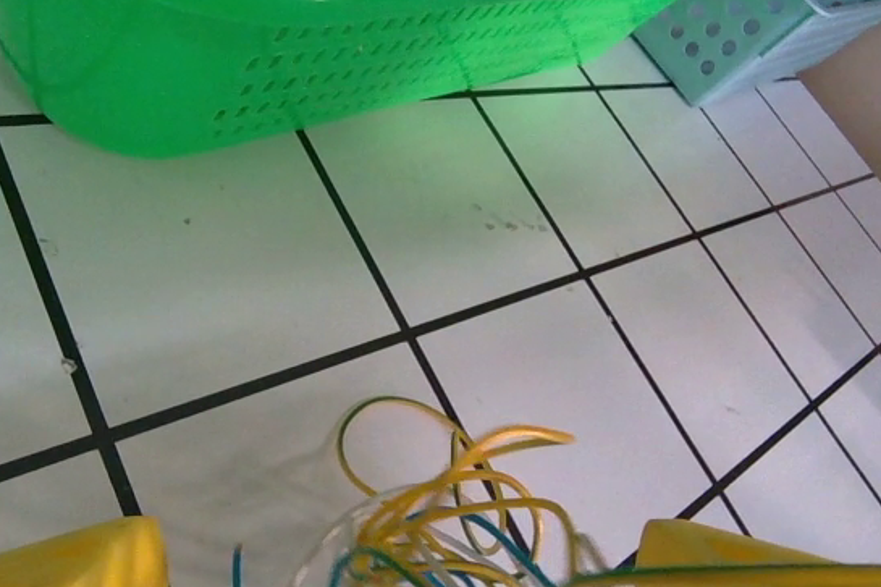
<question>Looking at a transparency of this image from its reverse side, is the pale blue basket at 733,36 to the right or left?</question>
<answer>Left</answer>
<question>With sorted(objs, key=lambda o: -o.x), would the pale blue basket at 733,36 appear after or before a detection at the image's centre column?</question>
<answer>Before</answer>
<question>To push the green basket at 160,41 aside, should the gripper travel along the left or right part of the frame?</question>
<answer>Left</answer>
